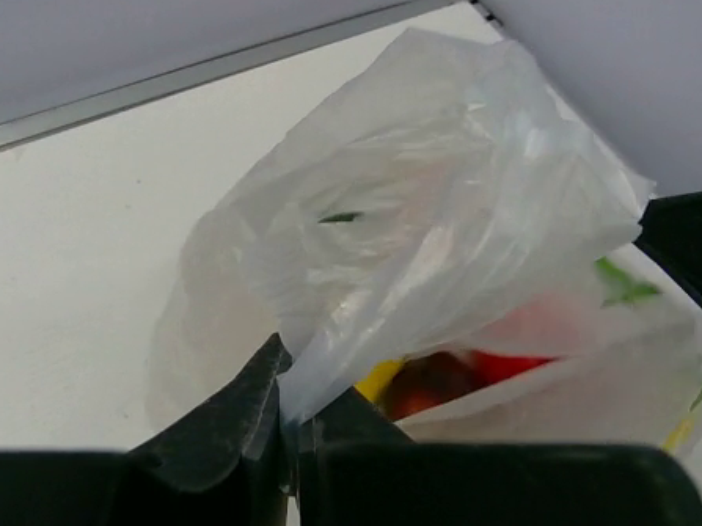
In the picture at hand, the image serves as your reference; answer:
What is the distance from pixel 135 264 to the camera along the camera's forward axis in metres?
0.460

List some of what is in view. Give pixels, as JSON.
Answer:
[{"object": "red fruit", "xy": [514, 365]}, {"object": "plastic bag", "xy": [456, 192]}]

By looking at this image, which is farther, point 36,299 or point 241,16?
point 241,16

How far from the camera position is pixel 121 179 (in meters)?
0.497

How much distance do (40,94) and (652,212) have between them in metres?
0.449

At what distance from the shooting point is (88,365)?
1.354 ft

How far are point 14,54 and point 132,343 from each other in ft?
0.744

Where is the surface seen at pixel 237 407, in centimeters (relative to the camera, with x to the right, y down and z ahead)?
(-1.8, 2.3, 9.5)

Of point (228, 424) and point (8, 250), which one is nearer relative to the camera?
point (228, 424)

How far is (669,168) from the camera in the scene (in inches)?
23.75

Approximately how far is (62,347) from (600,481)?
44.0 cm

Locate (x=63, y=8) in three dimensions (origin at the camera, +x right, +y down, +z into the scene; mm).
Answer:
(-205, -181, 429)

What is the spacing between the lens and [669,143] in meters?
0.593

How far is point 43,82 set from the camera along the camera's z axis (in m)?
0.470

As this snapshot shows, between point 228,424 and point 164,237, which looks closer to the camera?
point 228,424

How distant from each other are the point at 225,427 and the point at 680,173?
618mm

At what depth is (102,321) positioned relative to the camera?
1.414 ft

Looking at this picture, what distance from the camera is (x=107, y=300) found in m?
0.440
